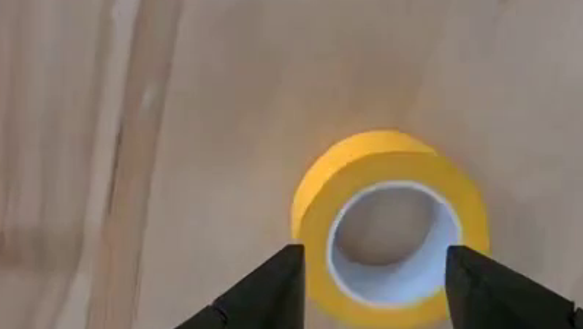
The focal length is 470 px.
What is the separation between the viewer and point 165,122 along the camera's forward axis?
0.158 m

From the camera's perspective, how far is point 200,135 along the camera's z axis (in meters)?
0.159

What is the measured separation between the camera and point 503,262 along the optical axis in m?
0.180

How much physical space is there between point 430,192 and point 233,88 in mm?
70

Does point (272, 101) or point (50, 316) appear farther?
point (50, 316)

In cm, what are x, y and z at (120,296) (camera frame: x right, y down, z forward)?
(-6.2, 4.8, 17.6)

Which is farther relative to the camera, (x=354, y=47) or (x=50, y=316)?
(x=50, y=316)

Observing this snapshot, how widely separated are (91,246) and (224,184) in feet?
0.169

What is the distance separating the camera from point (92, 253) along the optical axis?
0.559ft

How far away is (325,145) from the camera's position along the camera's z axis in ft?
0.531

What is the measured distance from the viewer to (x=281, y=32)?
150mm

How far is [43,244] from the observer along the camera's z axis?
0.169m

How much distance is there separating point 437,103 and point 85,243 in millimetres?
131

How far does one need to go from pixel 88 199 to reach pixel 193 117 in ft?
0.150

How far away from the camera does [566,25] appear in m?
0.153

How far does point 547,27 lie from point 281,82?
0.090 meters

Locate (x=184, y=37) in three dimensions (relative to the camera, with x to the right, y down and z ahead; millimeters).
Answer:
(-32, -39, 150)

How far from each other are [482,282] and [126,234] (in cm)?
12.7

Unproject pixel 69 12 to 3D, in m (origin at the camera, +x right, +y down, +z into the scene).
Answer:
(-0.065, -0.044, 0.147)

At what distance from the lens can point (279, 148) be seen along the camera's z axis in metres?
0.162

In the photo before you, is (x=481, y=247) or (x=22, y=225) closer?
(x=481, y=247)
